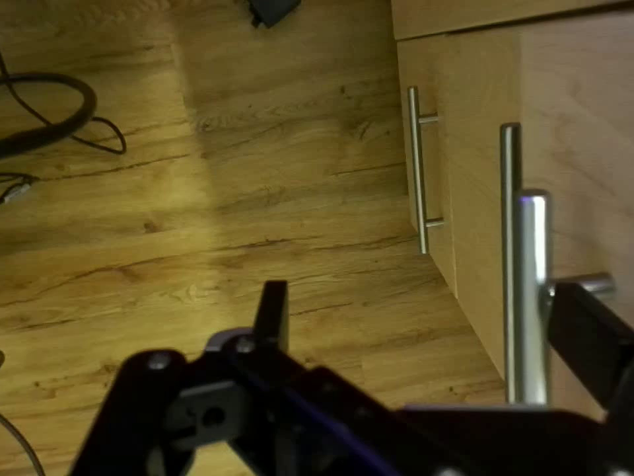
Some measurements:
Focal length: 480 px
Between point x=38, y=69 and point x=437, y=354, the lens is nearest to point x=38, y=69.
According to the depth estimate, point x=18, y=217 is 993 millimetres from the camera.
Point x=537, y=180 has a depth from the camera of 321 millimetres.
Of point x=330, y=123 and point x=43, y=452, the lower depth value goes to point x=330, y=123.
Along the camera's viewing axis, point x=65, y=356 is 1109 millimetres out.
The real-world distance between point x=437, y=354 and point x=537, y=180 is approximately 904 millimetres.
